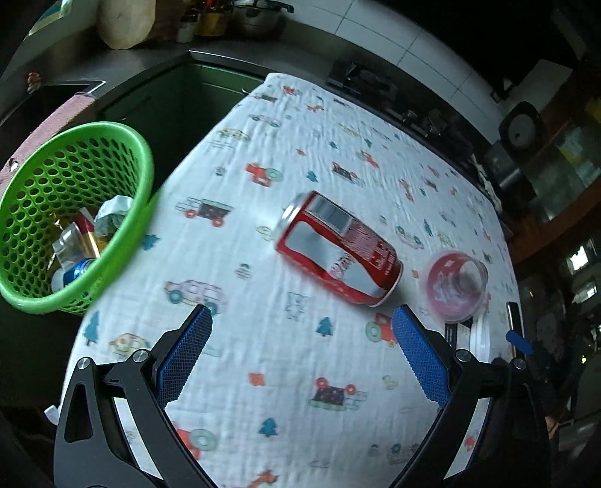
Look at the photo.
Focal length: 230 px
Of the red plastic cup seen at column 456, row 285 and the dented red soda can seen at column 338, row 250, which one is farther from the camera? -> The red plastic cup
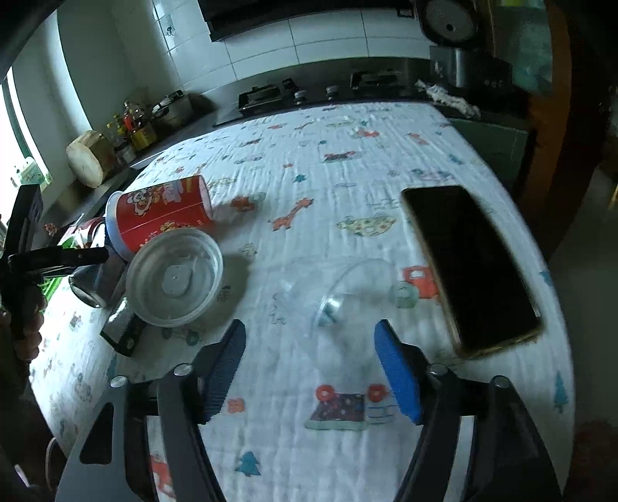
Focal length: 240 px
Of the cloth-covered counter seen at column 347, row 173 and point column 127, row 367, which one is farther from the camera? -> The cloth-covered counter seen at column 347, row 173
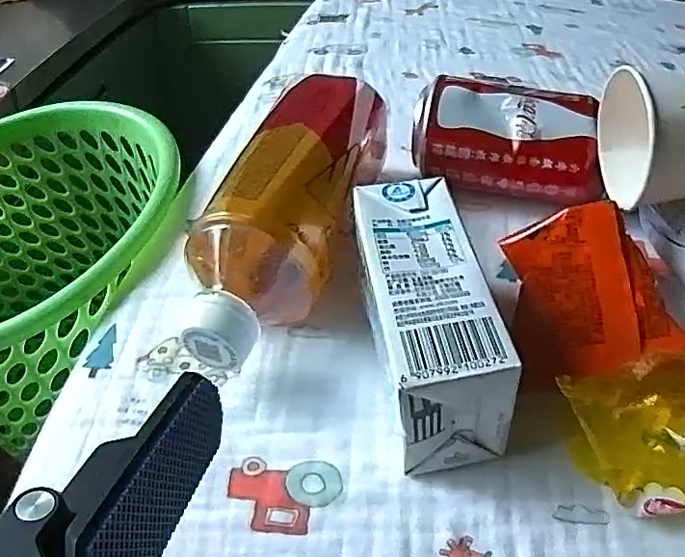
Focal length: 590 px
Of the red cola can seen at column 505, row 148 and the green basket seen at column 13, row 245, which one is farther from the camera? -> The green basket
